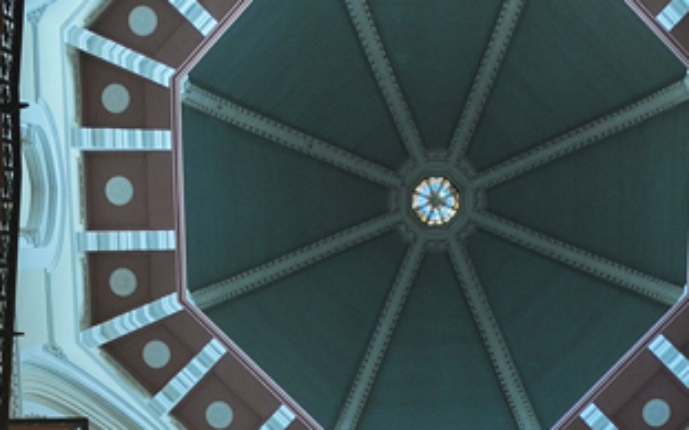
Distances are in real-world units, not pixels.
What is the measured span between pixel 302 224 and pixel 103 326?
4.66m

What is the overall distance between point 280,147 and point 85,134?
4218mm

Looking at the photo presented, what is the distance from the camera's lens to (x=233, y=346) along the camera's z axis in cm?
1550

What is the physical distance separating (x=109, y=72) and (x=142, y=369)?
410cm

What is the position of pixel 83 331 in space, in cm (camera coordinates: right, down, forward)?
(-345, 152, 1408)

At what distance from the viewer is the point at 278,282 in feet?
57.6

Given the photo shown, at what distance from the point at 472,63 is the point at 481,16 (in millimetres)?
941

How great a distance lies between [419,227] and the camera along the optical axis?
18338 mm

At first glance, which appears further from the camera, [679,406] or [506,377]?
[506,377]

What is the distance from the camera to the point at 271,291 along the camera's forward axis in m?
17.4

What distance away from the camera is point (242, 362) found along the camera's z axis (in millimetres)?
15420

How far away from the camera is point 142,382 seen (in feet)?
47.9

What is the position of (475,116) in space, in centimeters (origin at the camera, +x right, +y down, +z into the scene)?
(224, -169, 1763)

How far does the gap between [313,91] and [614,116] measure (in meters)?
4.92

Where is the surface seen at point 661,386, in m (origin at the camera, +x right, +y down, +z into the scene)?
(4.44, 2.40, 14.56)

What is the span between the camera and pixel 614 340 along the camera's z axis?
52.8 ft

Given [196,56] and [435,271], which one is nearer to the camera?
[196,56]

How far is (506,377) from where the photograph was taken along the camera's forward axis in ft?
56.2

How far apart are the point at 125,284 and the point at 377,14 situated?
5.80 m

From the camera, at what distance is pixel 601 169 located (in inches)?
665
